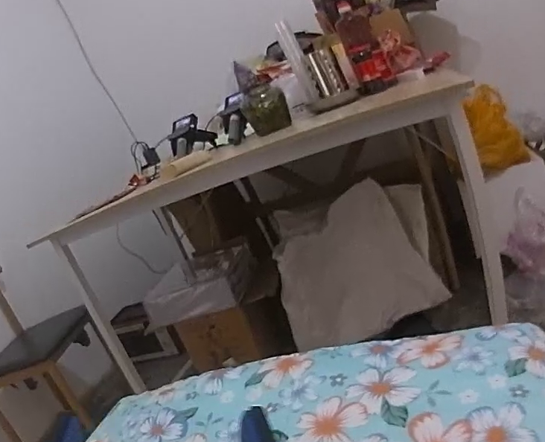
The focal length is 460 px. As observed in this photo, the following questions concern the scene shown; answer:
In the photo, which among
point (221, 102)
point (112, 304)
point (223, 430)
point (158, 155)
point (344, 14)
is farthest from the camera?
point (221, 102)

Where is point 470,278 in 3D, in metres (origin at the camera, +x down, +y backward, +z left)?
(0.169, -1.521, -0.714)

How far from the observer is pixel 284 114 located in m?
1.255

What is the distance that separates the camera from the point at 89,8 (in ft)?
7.565

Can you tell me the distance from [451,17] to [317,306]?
1.425 m

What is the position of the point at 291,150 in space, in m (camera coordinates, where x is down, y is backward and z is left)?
(-0.141, -0.915, -0.041)

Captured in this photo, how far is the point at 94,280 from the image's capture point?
6.522 ft

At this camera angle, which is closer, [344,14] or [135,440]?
[135,440]

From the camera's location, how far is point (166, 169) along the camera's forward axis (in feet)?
3.460

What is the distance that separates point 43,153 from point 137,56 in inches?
30.77

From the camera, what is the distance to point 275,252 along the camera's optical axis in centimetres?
137.8

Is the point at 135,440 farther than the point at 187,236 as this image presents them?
No

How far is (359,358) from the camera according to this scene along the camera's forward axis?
17.73 inches

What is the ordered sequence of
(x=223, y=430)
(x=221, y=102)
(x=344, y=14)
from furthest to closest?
(x=221, y=102) > (x=344, y=14) > (x=223, y=430)

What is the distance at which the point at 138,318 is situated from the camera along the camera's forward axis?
186.1 centimetres

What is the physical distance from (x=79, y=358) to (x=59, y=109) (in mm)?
1254

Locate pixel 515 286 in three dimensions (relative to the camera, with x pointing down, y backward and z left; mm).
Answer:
(170, -1361, -817)

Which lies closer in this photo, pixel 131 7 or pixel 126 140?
pixel 131 7

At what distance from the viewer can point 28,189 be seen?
180.8 cm

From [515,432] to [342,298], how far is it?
1.131m

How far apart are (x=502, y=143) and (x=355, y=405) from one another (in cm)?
150.8

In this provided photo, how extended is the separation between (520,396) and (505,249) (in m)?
1.279

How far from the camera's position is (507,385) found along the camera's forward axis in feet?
1.137
